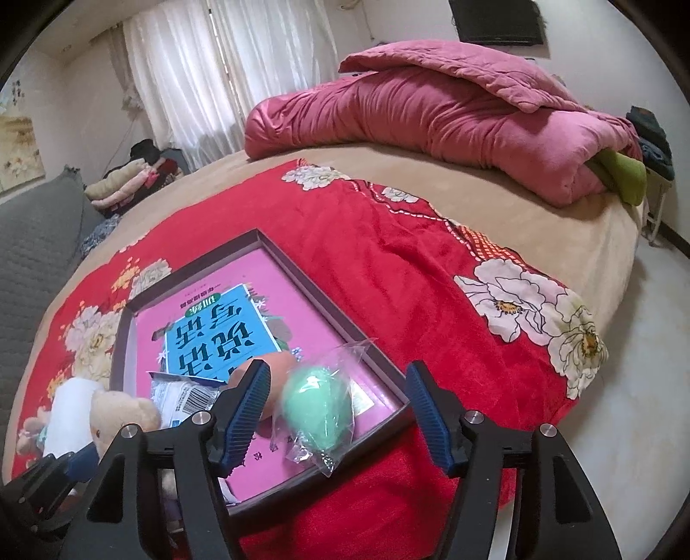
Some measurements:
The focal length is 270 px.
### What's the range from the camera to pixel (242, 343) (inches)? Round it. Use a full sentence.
The z-distance from the camera to pixel (242, 343) is 9in.

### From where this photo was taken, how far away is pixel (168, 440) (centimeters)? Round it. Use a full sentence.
Looking through the camera, pixel (168, 440) is about 6cm away.

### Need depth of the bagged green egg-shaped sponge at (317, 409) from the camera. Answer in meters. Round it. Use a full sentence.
From where the picture was taken, the bagged green egg-shaped sponge at (317, 409) is about 0.12m away.

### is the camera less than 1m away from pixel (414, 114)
Yes

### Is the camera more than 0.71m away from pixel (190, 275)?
No

